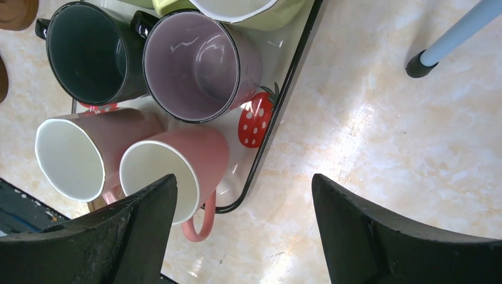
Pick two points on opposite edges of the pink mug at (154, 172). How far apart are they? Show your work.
True size: about 8.9 cm
Opposite edges: (120, 164), (215, 187)
Size in pixels = sqrt((215 - 120)^2 + (187 - 164)^2) = 98 px
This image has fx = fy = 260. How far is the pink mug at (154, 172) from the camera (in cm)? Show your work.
Depth = focal length * true size / size in pixels = 260 * 8.9 / 98 = 23.6 cm
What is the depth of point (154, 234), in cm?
11.1
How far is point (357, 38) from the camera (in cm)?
24.5
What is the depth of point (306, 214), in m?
0.311
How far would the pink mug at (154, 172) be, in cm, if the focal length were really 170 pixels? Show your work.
Depth = focal length * true size / size in pixels = 170 * 8.9 / 98 = 15.4 cm
